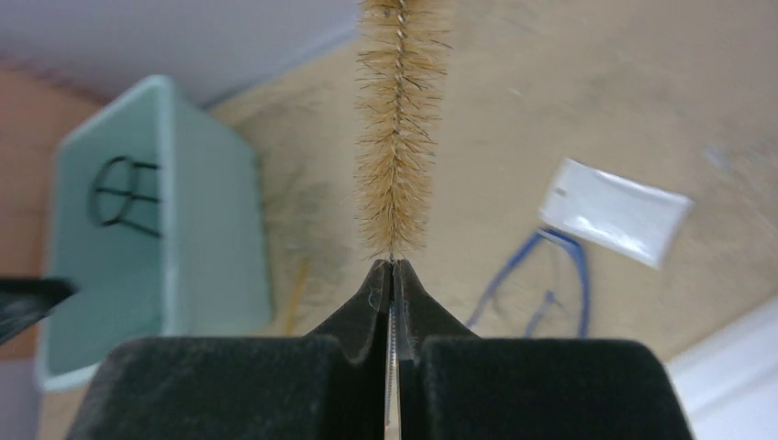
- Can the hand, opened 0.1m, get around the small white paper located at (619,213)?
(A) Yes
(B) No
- (A)
